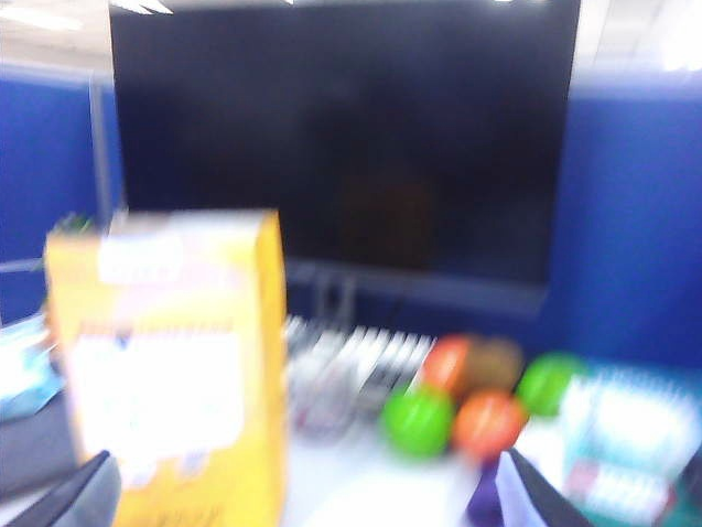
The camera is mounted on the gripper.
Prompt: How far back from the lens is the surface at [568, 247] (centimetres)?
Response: 67.9 centimetres

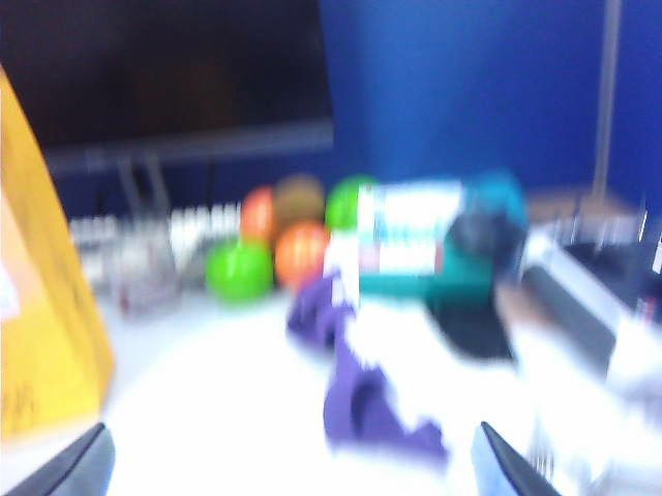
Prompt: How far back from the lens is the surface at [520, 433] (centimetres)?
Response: 28.6 centimetres

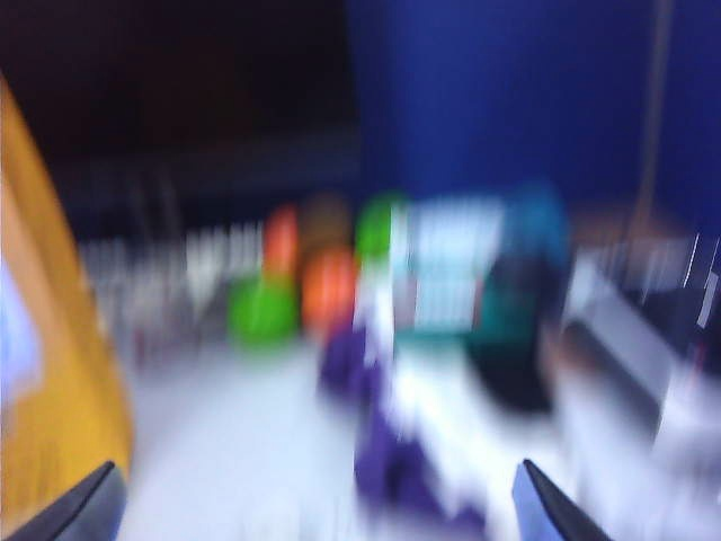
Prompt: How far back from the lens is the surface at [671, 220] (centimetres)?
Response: 67.6 centimetres

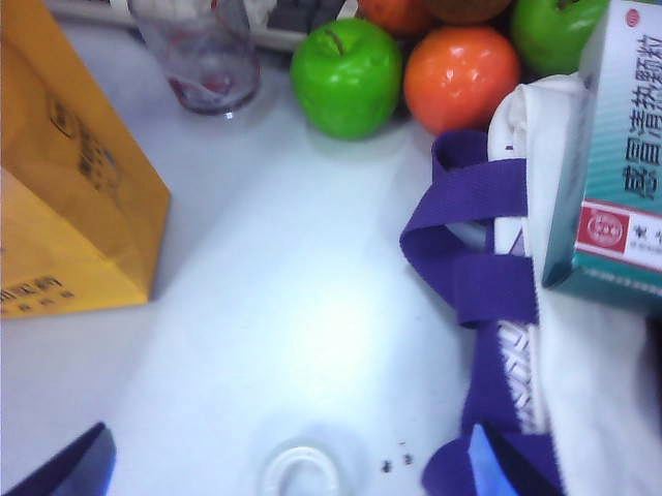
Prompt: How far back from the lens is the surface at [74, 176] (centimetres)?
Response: 24.0 centimetres

